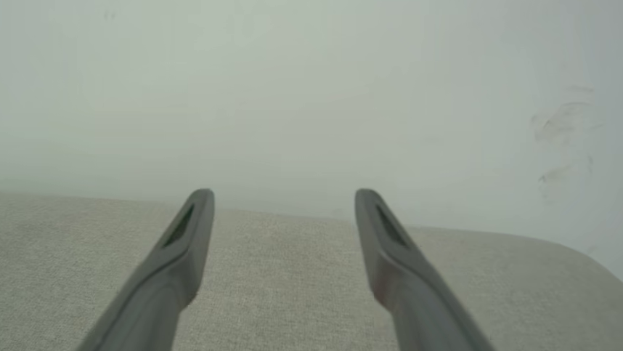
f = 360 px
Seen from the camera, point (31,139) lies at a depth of 26 in.
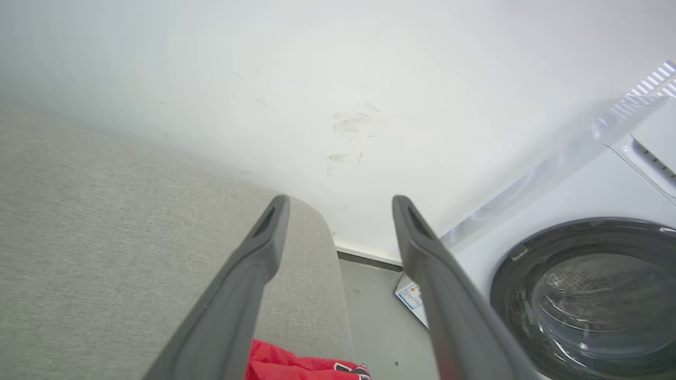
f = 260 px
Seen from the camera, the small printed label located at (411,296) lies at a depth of 30 in.
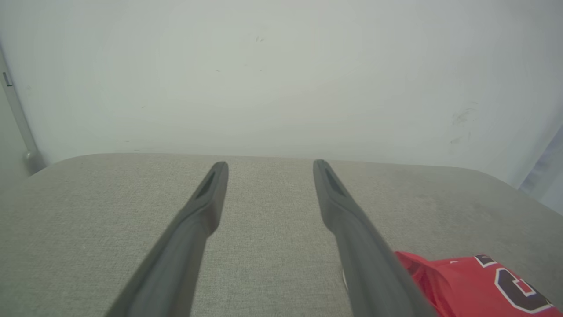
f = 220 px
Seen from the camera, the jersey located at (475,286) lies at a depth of 8 in.
